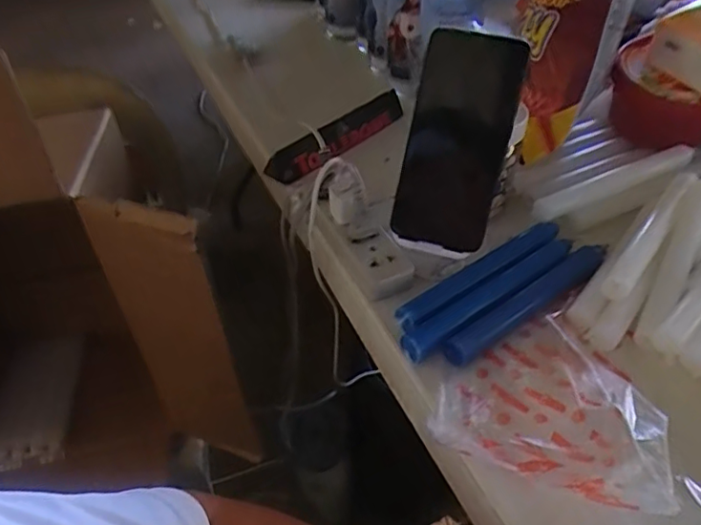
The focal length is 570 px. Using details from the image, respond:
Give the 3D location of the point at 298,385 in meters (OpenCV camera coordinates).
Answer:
(-0.075, 0.177, 0.819)

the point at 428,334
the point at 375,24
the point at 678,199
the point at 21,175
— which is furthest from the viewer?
the point at 375,24

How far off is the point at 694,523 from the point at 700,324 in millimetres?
151

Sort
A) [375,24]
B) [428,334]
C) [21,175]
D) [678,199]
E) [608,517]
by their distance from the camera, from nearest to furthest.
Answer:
[608,517], [428,334], [21,175], [678,199], [375,24]

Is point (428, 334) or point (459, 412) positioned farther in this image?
point (428, 334)

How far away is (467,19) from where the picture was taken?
0.68 meters

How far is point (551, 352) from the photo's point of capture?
0.45 metres

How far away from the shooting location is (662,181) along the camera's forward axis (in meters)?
0.59

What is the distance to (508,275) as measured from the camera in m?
0.49

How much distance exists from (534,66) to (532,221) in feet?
0.57

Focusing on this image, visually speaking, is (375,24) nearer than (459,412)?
No

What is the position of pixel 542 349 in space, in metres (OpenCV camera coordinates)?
(0.154, 0.070, 0.455)

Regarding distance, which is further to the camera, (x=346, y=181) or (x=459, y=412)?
(x=346, y=181)

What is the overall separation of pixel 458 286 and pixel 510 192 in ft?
0.54

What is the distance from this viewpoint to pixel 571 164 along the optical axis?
64.1 cm

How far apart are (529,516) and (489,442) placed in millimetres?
54

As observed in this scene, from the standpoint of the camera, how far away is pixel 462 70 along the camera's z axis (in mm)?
461

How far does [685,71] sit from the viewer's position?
1.920 ft

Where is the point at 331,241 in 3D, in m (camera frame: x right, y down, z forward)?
(-0.018, -0.020, 0.543)

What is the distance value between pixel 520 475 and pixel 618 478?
0.189 ft

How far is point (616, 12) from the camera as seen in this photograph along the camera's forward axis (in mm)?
564

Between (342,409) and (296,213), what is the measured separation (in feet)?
1.32

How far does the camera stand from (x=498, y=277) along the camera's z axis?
0.49 metres
